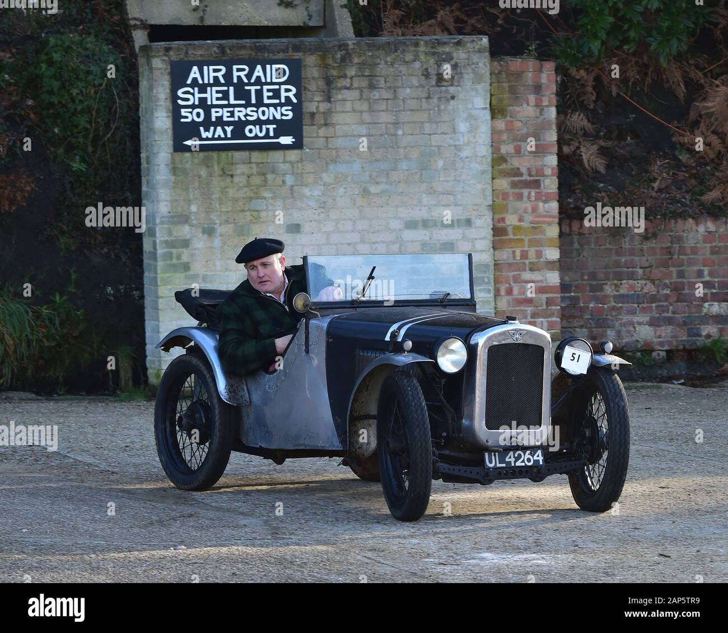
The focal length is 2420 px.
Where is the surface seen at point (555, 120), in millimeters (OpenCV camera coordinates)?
(1907, -1949, 24109)

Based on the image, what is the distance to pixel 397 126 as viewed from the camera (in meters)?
23.5

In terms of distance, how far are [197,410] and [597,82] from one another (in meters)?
13.9

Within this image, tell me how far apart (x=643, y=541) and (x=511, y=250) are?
40.5 feet

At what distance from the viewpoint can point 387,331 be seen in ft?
42.4

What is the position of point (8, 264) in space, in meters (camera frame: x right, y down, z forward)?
(-3.66, -0.53, 24.89)

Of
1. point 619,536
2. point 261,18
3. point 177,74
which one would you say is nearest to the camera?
point 619,536

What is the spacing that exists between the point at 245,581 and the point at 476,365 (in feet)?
8.59

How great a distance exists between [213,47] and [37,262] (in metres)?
3.43

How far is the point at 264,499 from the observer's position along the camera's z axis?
1412 centimetres

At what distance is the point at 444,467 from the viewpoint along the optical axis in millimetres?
12125

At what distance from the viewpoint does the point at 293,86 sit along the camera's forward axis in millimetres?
23172

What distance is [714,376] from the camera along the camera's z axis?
25.9m

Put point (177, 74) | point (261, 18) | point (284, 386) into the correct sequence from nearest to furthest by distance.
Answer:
point (284, 386) < point (177, 74) < point (261, 18)

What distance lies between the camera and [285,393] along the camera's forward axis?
13977mm

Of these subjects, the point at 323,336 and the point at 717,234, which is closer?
the point at 323,336

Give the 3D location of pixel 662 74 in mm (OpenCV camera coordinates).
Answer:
(3421, -2769, 27734)

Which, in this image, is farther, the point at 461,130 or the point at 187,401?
the point at 461,130

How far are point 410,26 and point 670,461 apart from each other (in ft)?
39.3

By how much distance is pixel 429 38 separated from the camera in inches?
923

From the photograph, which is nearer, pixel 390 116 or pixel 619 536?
pixel 619 536

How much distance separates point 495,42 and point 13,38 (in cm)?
577

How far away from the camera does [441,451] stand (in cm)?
1259
